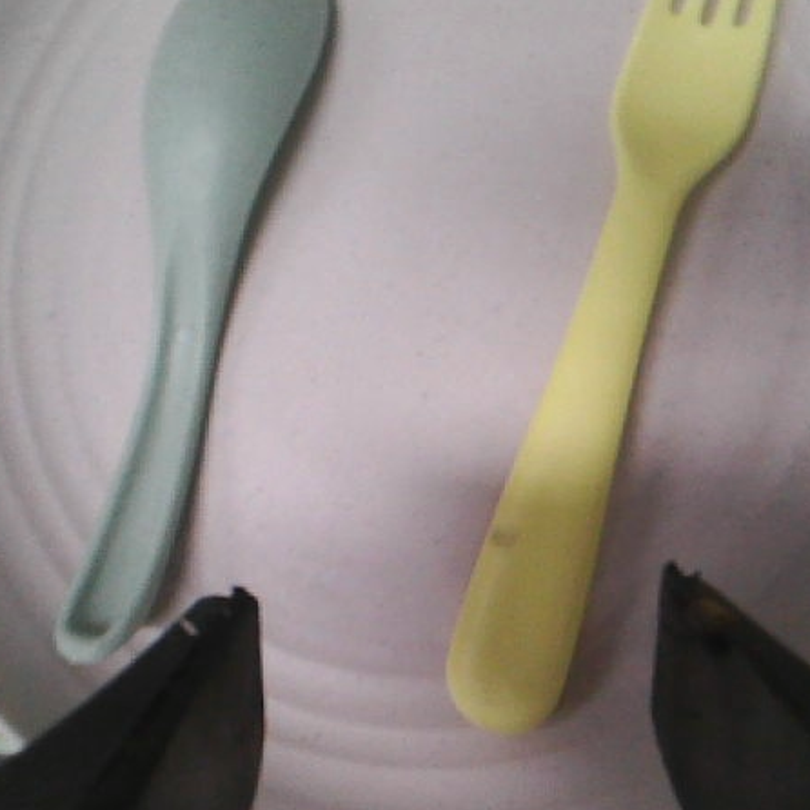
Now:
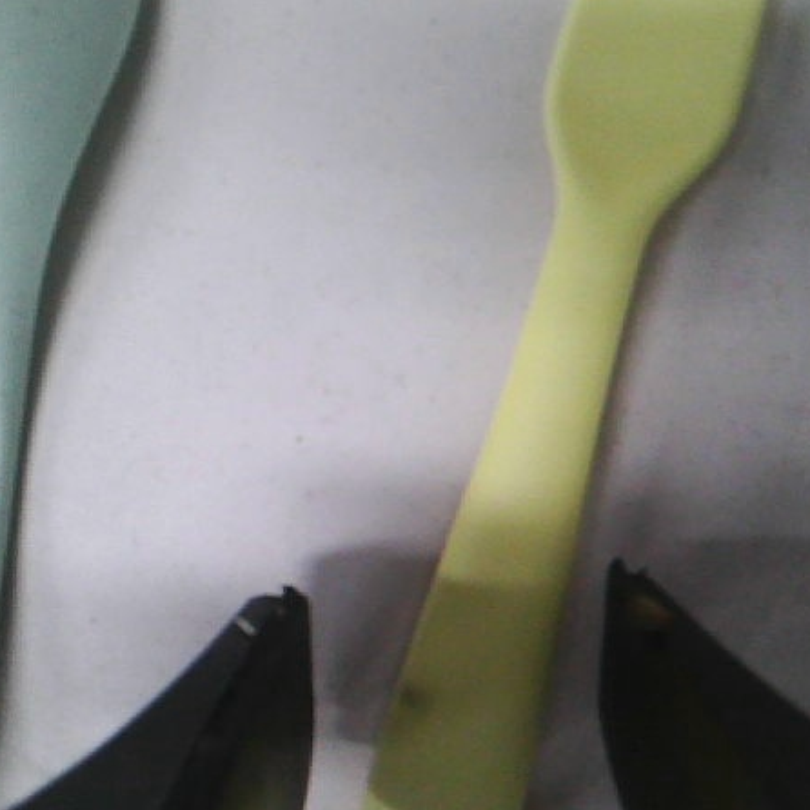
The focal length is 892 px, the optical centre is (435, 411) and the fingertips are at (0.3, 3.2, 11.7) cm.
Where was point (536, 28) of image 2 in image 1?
[606, 60]
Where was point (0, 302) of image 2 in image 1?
[212, 248]
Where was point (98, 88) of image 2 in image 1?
[293, 99]
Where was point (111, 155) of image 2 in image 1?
[297, 147]
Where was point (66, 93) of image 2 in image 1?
[271, 101]
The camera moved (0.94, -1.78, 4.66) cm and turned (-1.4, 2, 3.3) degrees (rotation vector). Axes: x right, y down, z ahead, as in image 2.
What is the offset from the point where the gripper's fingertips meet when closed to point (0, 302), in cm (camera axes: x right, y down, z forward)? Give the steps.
Match in image 1: (212, 248)
Lens distortion: small
With the camera's turn undone = (212, 248) rotated by (1.4, -2, -3.3) degrees = (168, 238)
Shift in x = 168 - 0 = 168 px
Pixels from centre = 168 - 435 = -267 px
Depth = (focal length × move right - pixels from centre × move ahead) / shift = (892 × 0.94 - (-267) × 4.66) / 168 = (838.48 - (-1244.22)) / 168 = 2082.7 / 168 = 12.4 cm
Right of the camera = (x - centre x) × depth / focal length = (0 - 435) × 12.4 / 892 = -6.0 cm
Down from the camera = (y - centre y) × depth / focal length = (302 - 411) × 12.4 / 892 = -1.5 cm
From the fingertips = (right, down, depth) - fingertips = (-6.0, -1.5, 12.4) - (0.3, 3.2, 11.7) = (-6.3, -4.7, 0.7) cm
If I closed now, would that point be between the fingertips? no
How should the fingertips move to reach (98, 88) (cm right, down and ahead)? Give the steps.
Match in image 1: (293, 99)
Lens distortion: small
With the camera's turn undone = (293, 99) rotated by (1.4, -2, -3.3) degrees = (241, 82)
Shift in x = 241 - 98 = 143 px
Pixels from centre = 241 - 435 = -194 px
Depth = (focal length × move right - pixels from centre × move ahead) / shift = (892 × 0.94 - (-194) × 4.66) / 143 = (838.48 - (-904.04)) / 143 = 1742.52 / 143 = 12.2 cm
Right of the camera = (x - centre x) × depth / focal length = (98 - 435) × 12.2 / 892 = -4.6 cm
Down from the camera = (y - centre y) × depth / focal length = (88 - 411) × 12.2 / 892 = -4.4 cm
From the fingertips = (right, down, depth) - fingertips = (-4.6, -4.4, 12.2) - (0.3, 3.2, 11.7) = (-4.9, -7.6, 0.5) cm
If I closed now, would that point be between the fingertips? no
